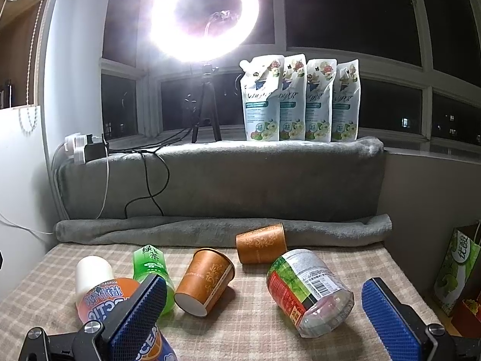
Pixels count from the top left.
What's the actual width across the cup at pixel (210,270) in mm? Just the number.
58
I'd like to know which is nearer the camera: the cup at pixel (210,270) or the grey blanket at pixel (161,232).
cup
